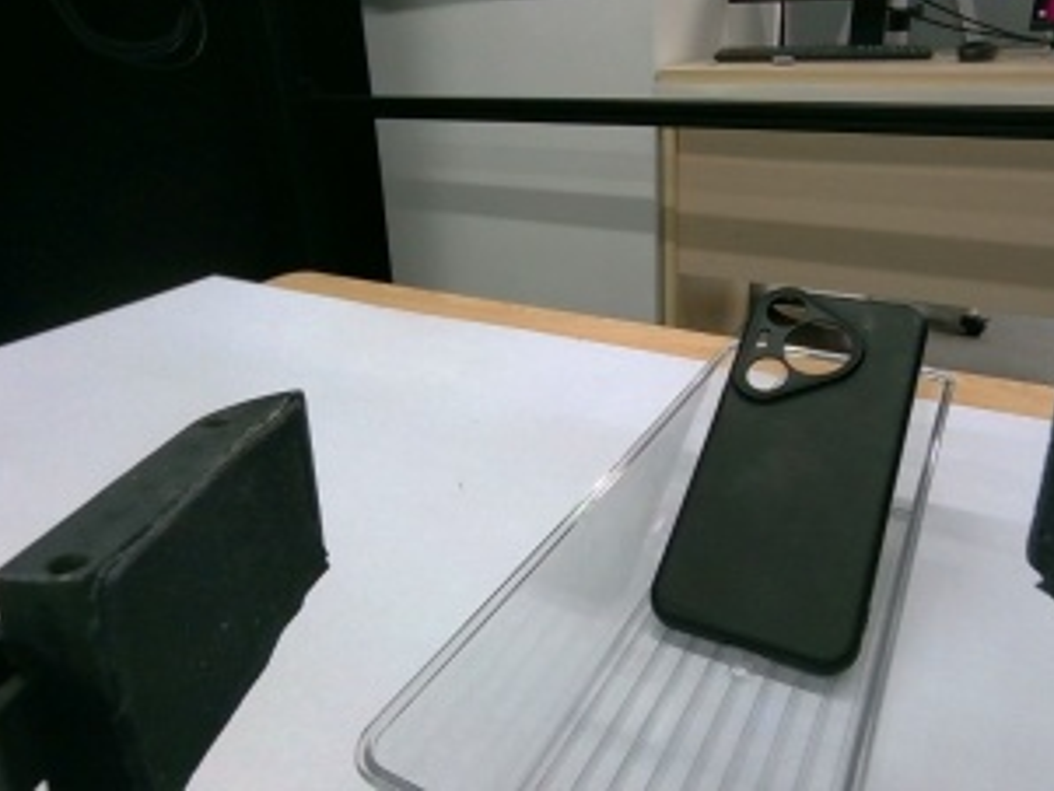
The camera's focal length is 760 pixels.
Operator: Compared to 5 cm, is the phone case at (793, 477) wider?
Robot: Yes
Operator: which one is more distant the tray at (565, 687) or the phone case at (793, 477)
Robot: The phone case
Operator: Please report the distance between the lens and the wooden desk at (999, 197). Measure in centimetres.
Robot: Roughly 132.7 cm
